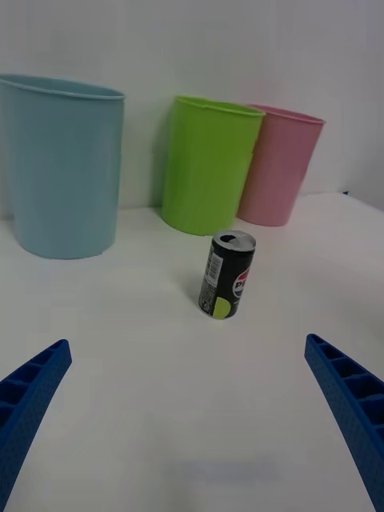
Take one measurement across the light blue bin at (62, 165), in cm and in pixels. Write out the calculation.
Real size ≈ 26.6 cm
Opposite edges: (51, 257), (63, 80)
Size in pixels = √((63 − 51)² + (257 − 80)²) = 177 px
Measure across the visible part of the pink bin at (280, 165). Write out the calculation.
Real size ≈ 26.1 cm
Opposite edges: (262, 225), (287, 111)
Size in pixels = √((287 − 262)² + (225 − 111)²) = 117 px
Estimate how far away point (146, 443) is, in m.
0.250
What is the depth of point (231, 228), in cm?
63.5
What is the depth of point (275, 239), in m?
0.637
